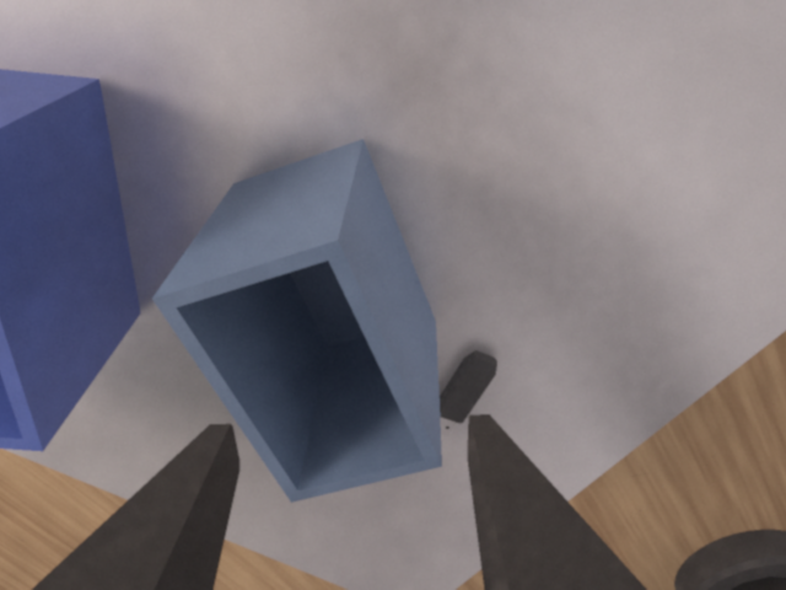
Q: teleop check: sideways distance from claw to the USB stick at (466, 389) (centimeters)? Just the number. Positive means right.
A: 4.2
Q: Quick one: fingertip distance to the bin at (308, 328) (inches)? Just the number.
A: 5.8
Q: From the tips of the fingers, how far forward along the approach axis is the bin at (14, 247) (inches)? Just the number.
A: 3.0
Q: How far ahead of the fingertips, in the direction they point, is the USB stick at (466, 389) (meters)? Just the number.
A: 0.137
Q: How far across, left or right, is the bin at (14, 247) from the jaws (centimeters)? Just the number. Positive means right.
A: -10.4
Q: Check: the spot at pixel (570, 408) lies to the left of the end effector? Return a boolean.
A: false
